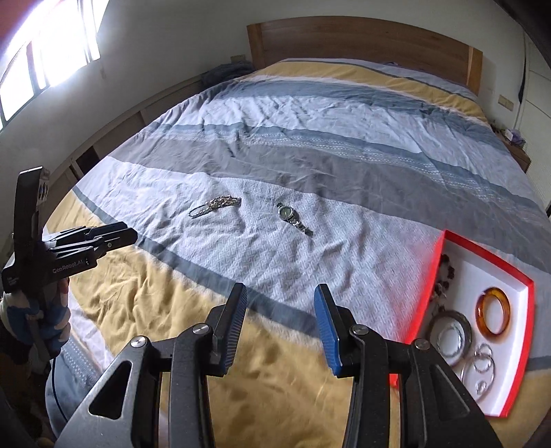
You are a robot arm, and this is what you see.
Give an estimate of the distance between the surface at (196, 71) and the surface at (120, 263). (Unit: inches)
74.6
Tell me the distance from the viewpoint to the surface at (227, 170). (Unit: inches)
16.3
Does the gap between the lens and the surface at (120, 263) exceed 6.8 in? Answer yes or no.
yes
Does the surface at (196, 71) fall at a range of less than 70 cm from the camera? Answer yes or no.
no
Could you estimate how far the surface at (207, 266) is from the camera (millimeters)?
274
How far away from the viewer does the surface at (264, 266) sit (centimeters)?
26.7
